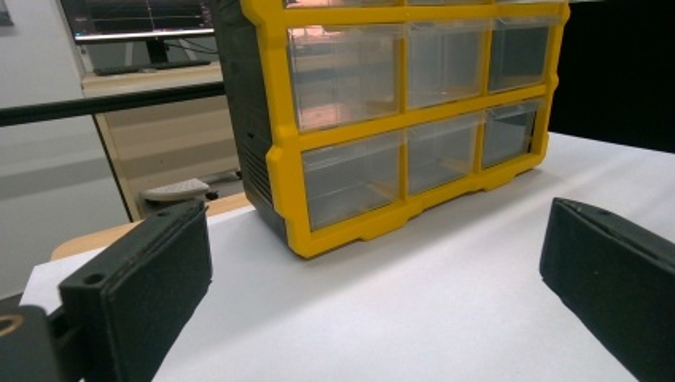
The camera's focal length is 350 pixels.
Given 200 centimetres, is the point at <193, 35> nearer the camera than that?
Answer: Yes
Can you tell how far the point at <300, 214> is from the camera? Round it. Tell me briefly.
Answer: About 30 centimetres.
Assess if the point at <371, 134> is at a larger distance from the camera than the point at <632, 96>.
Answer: No
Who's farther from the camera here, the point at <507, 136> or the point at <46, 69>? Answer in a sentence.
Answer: It would be the point at <46, 69>.
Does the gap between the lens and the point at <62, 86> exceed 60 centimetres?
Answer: Yes
